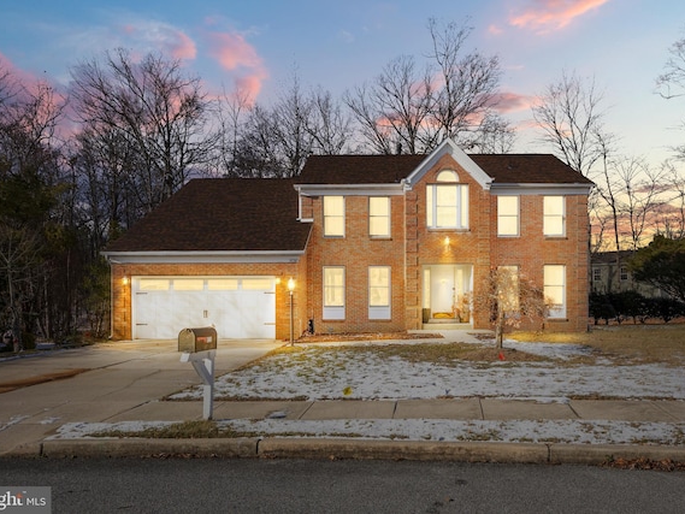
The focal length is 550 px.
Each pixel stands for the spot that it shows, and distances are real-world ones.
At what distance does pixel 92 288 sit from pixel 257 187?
863cm

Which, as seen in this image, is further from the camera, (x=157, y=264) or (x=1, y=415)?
(x=157, y=264)

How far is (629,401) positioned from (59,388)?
1035 cm

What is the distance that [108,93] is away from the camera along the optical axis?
32447 mm

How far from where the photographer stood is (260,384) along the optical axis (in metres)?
10.8

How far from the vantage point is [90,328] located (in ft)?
98.6

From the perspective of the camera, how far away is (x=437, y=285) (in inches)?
960

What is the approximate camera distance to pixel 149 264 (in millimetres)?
21187

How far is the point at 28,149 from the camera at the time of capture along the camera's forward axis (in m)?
32.9

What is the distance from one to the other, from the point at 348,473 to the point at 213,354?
295cm

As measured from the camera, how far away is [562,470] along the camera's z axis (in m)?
5.88

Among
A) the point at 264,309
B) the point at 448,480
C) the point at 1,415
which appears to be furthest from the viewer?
the point at 264,309

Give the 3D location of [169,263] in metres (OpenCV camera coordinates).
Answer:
(-6.57, 0.23, 21.13)

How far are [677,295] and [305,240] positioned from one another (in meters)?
19.8

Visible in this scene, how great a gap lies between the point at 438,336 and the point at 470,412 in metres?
11.9

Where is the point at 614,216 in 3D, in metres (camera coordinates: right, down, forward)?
(19.23, -2.89, 38.77)

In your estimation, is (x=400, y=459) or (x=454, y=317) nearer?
(x=400, y=459)

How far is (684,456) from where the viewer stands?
19.5 feet

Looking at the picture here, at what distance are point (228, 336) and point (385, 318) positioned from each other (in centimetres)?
624

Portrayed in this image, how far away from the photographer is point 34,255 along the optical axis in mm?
19280

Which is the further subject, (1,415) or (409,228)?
(409,228)

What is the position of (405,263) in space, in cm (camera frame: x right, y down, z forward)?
(251, 24, 2210)

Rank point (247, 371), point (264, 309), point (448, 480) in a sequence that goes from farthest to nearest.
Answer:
point (264, 309)
point (247, 371)
point (448, 480)
